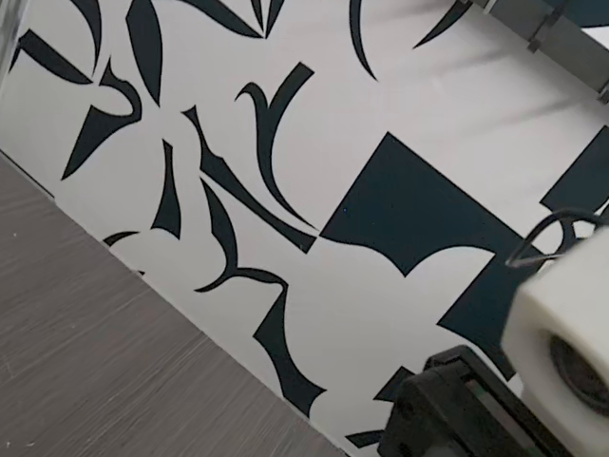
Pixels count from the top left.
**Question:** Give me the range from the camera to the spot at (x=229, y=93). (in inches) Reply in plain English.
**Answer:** The z-distance from the camera to the spot at (x=229, y=93) is 29.8 inches.

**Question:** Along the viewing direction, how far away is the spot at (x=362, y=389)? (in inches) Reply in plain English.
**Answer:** The estimated depth of the spot at (x=362, y=389) from the camera is 30.6 inches.

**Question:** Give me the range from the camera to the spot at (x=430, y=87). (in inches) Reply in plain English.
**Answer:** The z-distance from the camera to the spot at (x=430, y=87) is 27.0 inches.

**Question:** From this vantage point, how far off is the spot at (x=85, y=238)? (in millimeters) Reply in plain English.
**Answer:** The spot at (x=85, y=238) sits 765 millimeters from the camera.

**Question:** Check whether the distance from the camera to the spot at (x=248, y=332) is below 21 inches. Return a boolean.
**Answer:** false

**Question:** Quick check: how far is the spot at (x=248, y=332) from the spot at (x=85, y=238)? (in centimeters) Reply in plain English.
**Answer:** The spot at (x=248, y=332) and the spot at (x=85, y=238) sit about 23.0 centimeters from each other.

